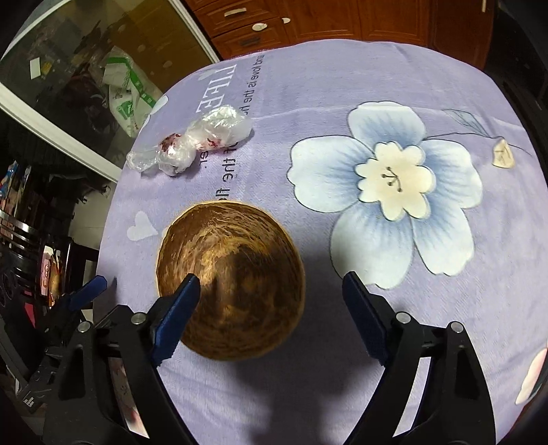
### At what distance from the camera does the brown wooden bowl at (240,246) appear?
6.0 in

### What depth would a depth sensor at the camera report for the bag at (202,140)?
6.8 in

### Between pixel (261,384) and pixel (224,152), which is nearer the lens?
pixel (261,384)

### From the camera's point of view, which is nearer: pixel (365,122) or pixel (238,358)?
pixel (238,358)

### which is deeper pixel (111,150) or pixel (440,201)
pixel (111,150)

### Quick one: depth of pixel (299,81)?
7.8 in

